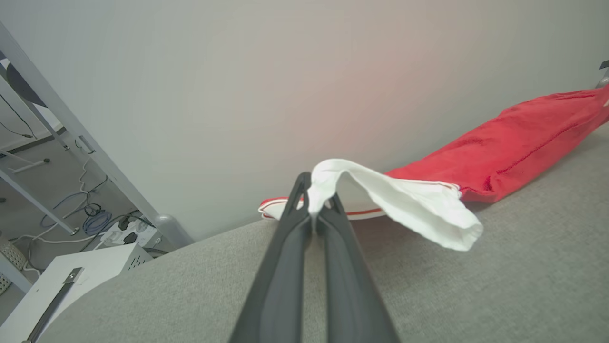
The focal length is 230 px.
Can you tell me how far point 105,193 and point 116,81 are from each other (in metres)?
1.114

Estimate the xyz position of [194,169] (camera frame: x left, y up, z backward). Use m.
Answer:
(0.213, -0.013, -0.454)

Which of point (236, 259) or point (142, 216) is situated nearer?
point (236, 259)

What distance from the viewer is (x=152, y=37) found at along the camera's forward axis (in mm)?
319

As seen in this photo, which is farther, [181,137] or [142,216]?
[142,216]

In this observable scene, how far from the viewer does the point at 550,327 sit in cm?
13.1

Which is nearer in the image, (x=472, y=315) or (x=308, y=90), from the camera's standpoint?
(x=472, y=315)

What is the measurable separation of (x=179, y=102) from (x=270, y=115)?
151mm

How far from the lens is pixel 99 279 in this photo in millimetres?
508

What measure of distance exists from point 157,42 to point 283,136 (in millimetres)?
244

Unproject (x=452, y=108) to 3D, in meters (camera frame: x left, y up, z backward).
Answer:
(-0.319, 0.117, -0.491)

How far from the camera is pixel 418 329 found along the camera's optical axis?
0.149 metres

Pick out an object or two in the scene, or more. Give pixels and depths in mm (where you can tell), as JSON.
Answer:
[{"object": "white sleeve", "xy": [419, 210]}, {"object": "white box", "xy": [95, 267], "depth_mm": 536}, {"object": "pale wall", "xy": [286, 72], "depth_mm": 384}, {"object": "garment", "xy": [514, 147]}, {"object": "metal frame leg", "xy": [95, 157]}]

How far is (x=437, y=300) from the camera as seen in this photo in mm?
160

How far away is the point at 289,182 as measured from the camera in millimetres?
516

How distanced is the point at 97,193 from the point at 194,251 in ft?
4.264

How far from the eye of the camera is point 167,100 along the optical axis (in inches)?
14.64

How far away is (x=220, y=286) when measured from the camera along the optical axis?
0.214 meters
